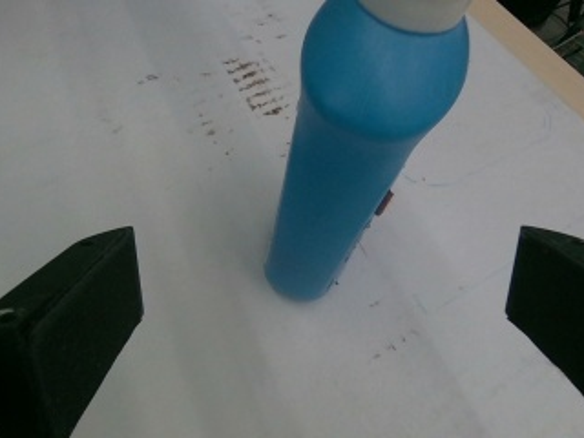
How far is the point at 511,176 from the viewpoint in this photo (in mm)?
323

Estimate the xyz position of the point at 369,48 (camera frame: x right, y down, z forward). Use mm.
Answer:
(21, -46, 108)

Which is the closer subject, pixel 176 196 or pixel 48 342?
pixel 48 342

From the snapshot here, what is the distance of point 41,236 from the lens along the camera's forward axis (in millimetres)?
246

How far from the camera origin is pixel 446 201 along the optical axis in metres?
0.302

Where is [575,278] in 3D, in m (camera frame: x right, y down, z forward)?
(0.055, 0.011, 0.076)

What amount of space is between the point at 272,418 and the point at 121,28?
1.096ft

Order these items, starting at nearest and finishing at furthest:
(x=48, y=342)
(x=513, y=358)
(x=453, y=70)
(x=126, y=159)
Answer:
(x=48, y=342) → (x=453, y=70) → (x=513, y=358) → (x=126, y=159)

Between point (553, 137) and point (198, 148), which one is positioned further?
point (553, 137)

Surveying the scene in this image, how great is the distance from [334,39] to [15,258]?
0.759 ft

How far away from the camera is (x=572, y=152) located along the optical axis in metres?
0.345

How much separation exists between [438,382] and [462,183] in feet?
0.504

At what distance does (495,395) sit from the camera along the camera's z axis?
9.37 inches

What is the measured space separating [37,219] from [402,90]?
241mm

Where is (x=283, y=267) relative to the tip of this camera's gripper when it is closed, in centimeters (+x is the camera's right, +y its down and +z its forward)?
(-1.2, 2.0, 10.2)

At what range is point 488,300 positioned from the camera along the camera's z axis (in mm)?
267

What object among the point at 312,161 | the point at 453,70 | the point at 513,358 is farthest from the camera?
the point at 513,358

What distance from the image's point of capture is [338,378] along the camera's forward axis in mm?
230

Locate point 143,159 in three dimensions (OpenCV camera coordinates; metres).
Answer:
(-0.106, -0.042, 0.282)

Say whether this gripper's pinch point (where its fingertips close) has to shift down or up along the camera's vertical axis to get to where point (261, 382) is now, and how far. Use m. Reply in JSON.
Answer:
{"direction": "down", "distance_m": 0.086}

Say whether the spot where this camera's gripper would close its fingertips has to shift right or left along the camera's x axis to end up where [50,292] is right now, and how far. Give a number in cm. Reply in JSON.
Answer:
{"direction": "left", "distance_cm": 4.8}

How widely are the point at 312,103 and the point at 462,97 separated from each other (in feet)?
0.964

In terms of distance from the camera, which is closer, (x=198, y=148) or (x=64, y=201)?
(x=64, y=201)

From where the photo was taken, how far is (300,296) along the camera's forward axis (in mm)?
238

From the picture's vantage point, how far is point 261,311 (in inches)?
9.54

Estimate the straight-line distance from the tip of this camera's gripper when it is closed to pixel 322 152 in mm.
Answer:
34

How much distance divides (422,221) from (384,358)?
0.342 feet
